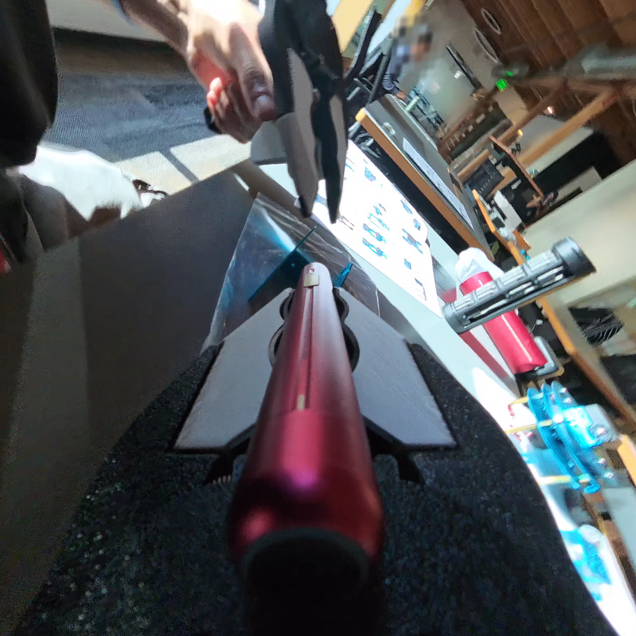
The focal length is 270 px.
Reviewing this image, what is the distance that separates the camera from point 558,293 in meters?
4.65

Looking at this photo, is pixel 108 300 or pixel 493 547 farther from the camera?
pixel 108 300

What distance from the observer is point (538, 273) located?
1.167 ft

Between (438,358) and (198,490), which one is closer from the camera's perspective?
(198,490)

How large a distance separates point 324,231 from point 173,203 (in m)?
0.17

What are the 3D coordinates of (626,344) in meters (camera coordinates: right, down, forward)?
(4.078, 0.352, 3.523)

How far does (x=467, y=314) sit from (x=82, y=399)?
0.46 m

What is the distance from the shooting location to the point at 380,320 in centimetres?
10.7

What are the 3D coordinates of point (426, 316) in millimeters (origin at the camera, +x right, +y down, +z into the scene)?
(161, -3, 398)

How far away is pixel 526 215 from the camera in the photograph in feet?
12.38

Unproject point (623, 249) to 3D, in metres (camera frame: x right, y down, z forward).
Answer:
(4.870, -1.090, 4.253)

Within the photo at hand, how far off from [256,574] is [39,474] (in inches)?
4.56

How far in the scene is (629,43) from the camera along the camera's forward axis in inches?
149.33

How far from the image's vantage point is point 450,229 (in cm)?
106.3

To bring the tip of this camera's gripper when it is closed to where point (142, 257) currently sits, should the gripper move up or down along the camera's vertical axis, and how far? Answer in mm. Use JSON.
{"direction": "up", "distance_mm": 23}

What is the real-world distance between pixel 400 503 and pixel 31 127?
319 millimetres

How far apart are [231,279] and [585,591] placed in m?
0.21

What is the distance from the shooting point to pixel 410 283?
41.9 centimetres

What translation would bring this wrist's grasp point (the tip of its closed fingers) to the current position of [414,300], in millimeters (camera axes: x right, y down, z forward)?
(145, -10, 247)

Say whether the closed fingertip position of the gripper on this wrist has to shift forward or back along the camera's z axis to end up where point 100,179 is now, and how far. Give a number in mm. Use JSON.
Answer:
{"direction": "forward", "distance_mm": 196}

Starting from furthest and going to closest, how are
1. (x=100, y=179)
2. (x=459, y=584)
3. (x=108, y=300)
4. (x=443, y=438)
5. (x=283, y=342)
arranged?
(x=100, y=179)
(x=108, y=300)
(x=283, y=342)
(x=443, y=438)
(x=459, y=584)

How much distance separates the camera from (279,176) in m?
0.33

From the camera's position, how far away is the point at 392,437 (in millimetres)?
65

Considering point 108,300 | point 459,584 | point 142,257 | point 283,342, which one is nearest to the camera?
point 459,584

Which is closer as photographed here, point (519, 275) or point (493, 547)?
point (493, 547)

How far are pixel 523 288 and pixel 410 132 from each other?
1389mm

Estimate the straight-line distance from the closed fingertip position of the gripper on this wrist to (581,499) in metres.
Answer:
0.49
